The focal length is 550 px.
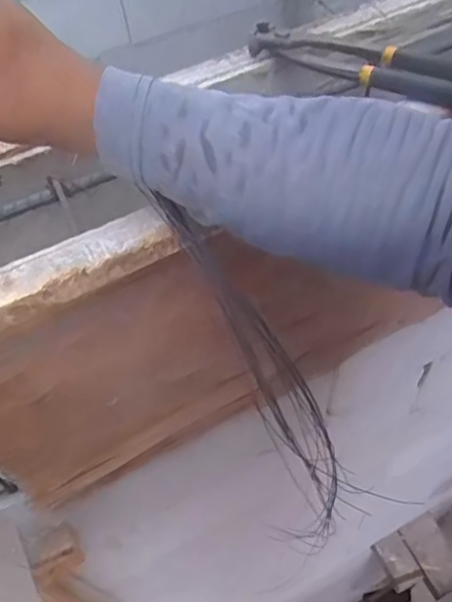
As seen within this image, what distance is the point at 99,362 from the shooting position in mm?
435

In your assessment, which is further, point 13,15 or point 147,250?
point 147,250

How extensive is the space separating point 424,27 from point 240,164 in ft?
1.066

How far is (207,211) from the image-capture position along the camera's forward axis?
0.330 meters

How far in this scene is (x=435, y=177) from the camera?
0.293m

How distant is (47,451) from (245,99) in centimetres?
32.7

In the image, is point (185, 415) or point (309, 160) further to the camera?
point (185, 415)

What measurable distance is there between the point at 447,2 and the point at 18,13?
39.0 cm

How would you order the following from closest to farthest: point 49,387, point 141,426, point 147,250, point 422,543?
point 147,250 → point 49,387 → point 141,426 → point 422,543

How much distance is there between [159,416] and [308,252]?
262 mm

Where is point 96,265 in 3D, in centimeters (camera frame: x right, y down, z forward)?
(-7.7, -2.0, 33.8)

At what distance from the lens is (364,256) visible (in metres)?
0.326

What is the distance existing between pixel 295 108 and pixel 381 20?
25.0 cm

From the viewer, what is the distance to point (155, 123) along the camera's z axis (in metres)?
0.307

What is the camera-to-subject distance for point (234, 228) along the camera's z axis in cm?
33.5

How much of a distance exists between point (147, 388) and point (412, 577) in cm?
209.2

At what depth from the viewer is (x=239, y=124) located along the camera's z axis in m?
0.308

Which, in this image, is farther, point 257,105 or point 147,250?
point 147,250

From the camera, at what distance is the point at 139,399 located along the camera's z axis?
19.48 inches

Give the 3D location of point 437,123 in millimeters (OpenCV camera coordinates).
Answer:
(113, -94, 301)

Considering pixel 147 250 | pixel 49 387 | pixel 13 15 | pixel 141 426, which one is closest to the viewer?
pixel 13 15

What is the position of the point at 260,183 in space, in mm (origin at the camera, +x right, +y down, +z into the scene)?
(19, -64, 308)

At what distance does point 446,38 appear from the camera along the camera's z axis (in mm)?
517
